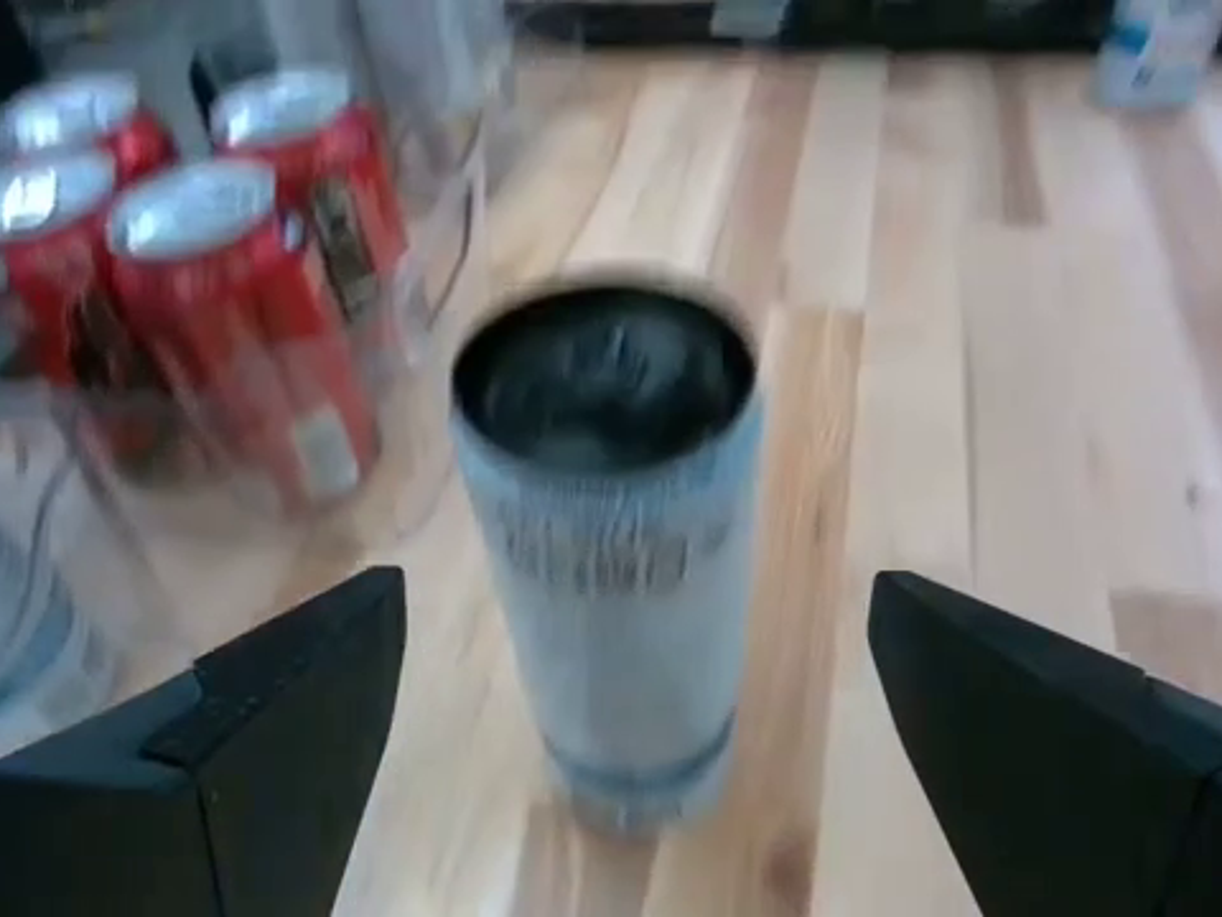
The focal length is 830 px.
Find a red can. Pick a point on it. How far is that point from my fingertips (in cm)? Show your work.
Where the fingertips would meet: at (644, 610), depth ~ 11.0 cm
Red can: at (82, 110), depth ~ 33.0 cm
Forward = object depth - fingertip depth = 33.0 - 11.0 = 22.0 cm
Right of the fingertips ~ -20.6 cm
Down from the fingertips ~ -16.3 cm
Distance = sqrt(forward**2 + right**2 + down**2) = sqrt(22.0**2 + (-20.6)**2 + (-16.3)**2) = 34.3 cm
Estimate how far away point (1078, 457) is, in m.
0.32
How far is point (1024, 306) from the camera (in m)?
0.38
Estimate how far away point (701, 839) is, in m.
0.24
